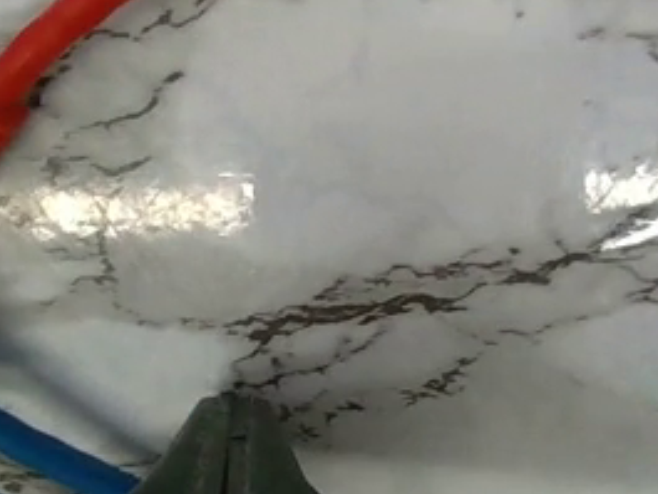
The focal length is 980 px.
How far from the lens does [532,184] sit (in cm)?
13.0

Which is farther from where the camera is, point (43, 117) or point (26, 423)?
point (26, 423)

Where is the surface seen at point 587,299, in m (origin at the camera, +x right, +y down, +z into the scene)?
(0.035, 0.007, 0.135)

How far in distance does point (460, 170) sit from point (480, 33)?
0.059 ft

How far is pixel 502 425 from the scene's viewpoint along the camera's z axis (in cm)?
14.5

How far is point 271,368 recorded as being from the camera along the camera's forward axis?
0.146 meters

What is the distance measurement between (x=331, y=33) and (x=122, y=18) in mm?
27

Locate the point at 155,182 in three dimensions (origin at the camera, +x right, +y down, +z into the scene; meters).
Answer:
(-0.024, -0.009, 0.136)

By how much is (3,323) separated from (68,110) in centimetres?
3.8

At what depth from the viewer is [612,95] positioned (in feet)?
0.407

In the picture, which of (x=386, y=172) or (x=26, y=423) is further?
(x=26, y=423)

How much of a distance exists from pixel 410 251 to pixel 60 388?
61mm

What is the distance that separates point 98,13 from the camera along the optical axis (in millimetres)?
125

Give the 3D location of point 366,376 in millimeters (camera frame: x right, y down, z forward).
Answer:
(5, 19, 145)

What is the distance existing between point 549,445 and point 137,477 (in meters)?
0.064

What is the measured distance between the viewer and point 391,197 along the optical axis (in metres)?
0.133

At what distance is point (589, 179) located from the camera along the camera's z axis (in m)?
0.129

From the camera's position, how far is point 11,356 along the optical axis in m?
0.152

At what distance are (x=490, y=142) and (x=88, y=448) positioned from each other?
8.1 cm

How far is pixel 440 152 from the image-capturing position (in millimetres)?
130
